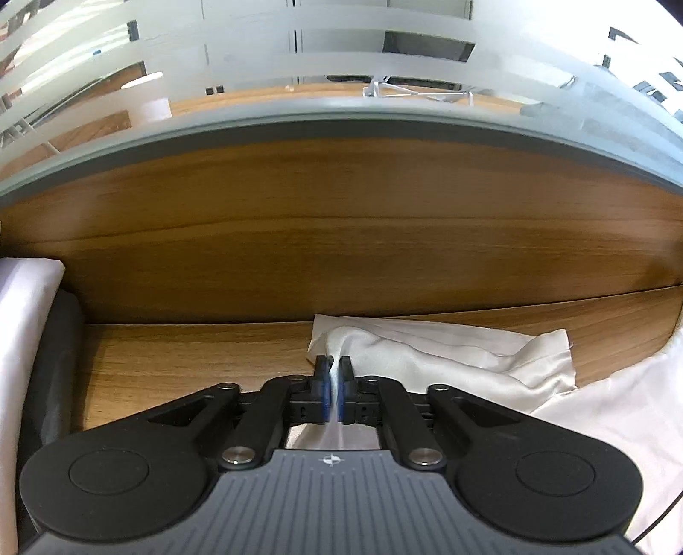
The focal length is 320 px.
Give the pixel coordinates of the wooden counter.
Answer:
[192, 354]

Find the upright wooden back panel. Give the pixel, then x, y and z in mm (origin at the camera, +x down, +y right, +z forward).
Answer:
(342, 248), at (-21, 4, 172)

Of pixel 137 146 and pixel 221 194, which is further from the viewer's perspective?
pixel 221 194

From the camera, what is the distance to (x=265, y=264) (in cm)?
17.8

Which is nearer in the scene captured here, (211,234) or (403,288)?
(211,234)

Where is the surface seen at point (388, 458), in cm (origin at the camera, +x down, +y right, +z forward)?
(3.7, 1.2, 6.2)

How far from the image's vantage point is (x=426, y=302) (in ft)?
0.701

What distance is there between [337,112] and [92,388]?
0.793 feet

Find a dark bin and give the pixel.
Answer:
(56, 363)

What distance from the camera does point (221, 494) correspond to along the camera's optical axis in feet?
0.161

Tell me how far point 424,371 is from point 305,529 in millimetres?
145

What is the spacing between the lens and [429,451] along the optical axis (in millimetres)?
64

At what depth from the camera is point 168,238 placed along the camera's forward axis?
158 mm

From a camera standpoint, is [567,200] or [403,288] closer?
[567,200]

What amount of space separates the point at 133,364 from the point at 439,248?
22.1cm

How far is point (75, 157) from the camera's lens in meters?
0.107

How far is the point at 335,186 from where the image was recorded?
141 mm

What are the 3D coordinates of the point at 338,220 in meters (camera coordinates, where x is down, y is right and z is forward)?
(-0.033, 0.001, 0.157)

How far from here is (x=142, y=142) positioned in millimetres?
109

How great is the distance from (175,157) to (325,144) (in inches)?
2.65
